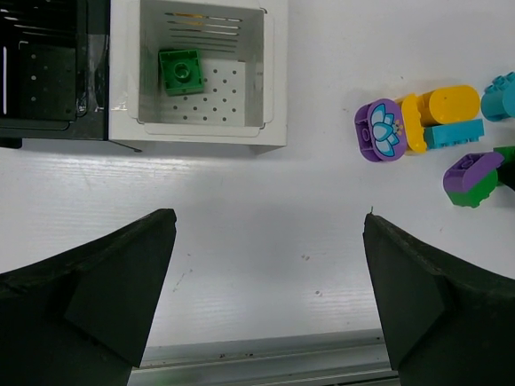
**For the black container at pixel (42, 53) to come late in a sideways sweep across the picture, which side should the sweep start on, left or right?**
right

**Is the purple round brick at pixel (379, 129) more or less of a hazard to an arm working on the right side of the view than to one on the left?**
more

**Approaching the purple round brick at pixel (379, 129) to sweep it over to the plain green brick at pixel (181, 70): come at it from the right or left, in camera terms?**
right

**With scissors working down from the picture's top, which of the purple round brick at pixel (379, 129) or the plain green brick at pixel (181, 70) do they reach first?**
the plain green brick

